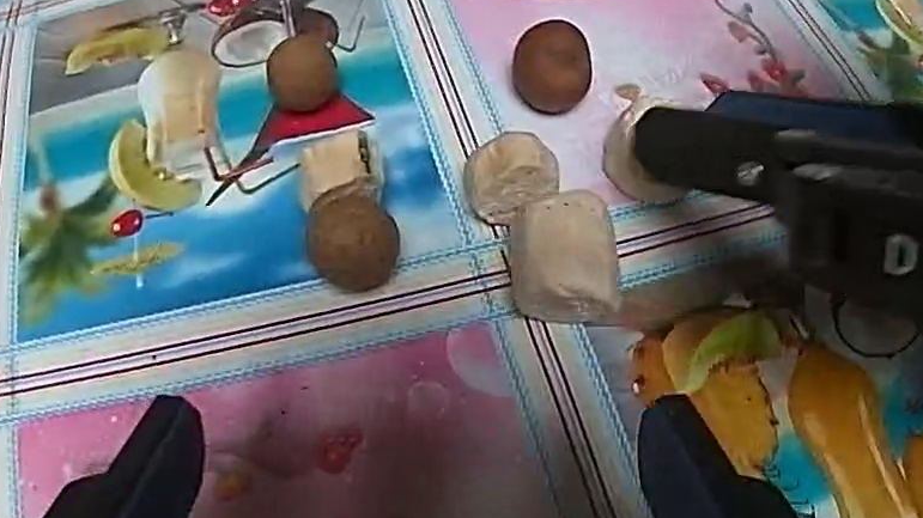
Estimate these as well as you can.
The camera's distance to the dark brown fruit at [554, 55] comes out to 198 millimetres.
The real width of the dark brown fruit at [554, 55] is roughly 23 millimetres.
